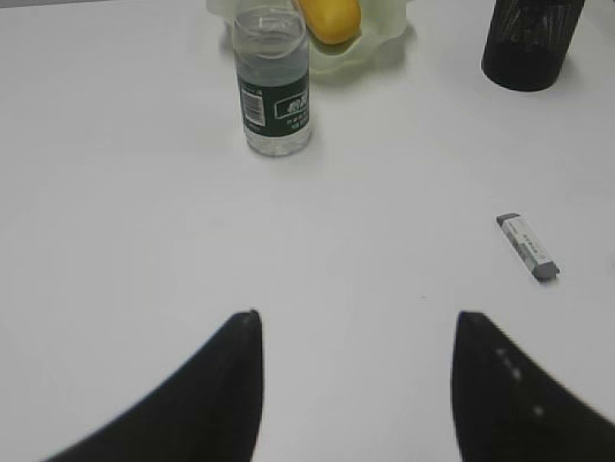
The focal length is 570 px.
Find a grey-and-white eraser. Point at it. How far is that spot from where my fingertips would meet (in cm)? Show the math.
Where the fingertips would meet: pixel (354, 351), depth ≈ 12.0 cm
Grey-and-white eraser: pixel (517, 229), depth ≈ 43.4 cm
Ahead = object depth - fingertip depth = 43.4 - 12.0 = 31.4 cm
Right of the fingertips ≈ 13.0 cm
Down from the fingertips ≈ -1.1 cm
Total distance = sqrt(ahead^2 + right^2 + down^2) = sqrt(31.4^2 + 13.0^2 + (-1.1)^2) = 34.0 cm
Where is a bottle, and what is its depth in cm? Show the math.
Location: (270, 36)
Opposite edges: (235, 53), (307, 43)
Size in the image = sqrt((307 - 235)^2 + (53 - 43)^2) = 73 px
Actual size ≈ 5.4 cm
Depth = focal length * actual size / size in the image = 570 * 5.4 / 73 = 42.2 cm
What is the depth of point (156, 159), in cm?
48.3
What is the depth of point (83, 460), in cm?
6.8
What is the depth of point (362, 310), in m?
0.391
